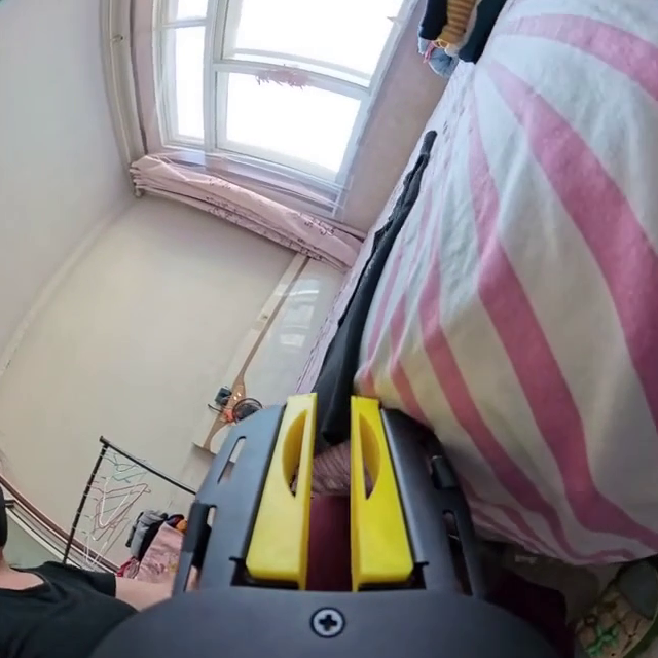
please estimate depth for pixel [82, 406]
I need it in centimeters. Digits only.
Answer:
189.2
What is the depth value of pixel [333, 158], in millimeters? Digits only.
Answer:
2613
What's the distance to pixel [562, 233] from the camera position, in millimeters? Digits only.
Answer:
60
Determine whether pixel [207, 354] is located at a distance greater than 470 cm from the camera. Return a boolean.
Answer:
False
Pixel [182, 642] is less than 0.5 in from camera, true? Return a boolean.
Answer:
False
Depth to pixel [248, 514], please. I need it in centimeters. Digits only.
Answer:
6.0
